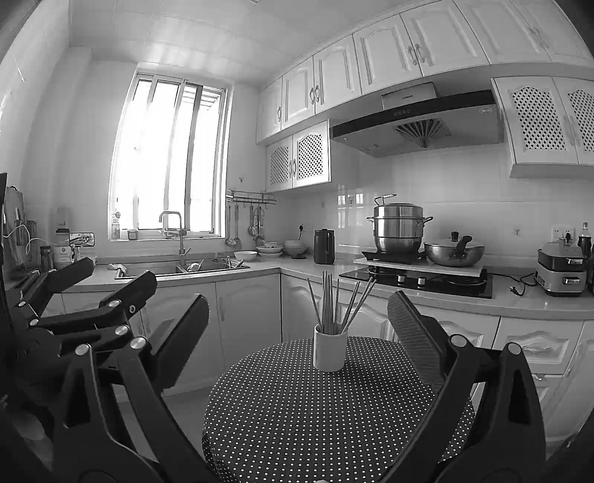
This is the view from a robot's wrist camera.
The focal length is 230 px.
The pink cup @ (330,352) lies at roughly 47.2 centimetres from the camera.
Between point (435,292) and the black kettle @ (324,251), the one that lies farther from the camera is the black kettle @ (324,251).
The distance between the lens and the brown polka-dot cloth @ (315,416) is 32.1 centimetres.
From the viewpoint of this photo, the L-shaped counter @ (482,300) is 58.6 centimetres away.
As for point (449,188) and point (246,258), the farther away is point (246,258).
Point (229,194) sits 176.6 centimetres from the camera.
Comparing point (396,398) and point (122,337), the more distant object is point (396,398).
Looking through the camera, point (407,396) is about 34.5 centimetres away.
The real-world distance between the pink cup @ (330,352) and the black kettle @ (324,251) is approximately 102.5 centimetres.
